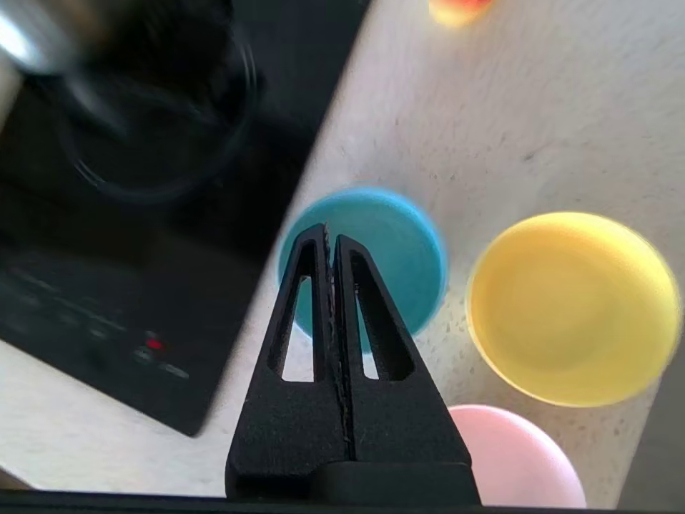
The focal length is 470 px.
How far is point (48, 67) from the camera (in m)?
0.381
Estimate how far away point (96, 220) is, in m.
0.390
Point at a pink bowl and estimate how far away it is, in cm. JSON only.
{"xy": [520, 457], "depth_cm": 30.7}
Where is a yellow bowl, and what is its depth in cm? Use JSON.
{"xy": [574, 306], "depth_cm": 32.5}
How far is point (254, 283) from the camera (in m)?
0.367
